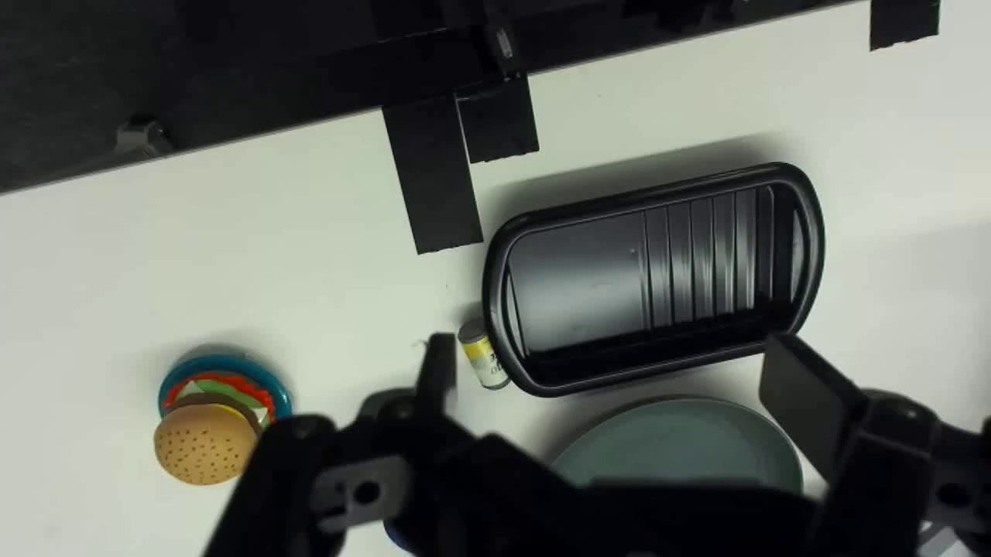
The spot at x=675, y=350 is 0.02 m above the table.
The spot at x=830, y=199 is 0.00 m above the table.
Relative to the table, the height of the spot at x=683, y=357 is 0.03 m.
